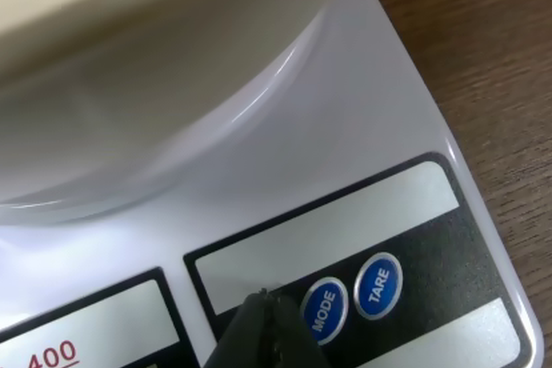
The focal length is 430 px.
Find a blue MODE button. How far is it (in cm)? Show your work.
Position in the image: (324, 310)
Edges: (315, 282), (339, 331)
Span in pixels = √((339 - 315)² + (331 - 282)²) = 55 px
True span ≈ 1.2 cm
Depth = focal length × true span / span in pixels = 430 × 1.2 / 55 = 9.4 cm
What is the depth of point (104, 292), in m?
0.095
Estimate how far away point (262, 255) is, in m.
0.099
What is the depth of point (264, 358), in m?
0.073
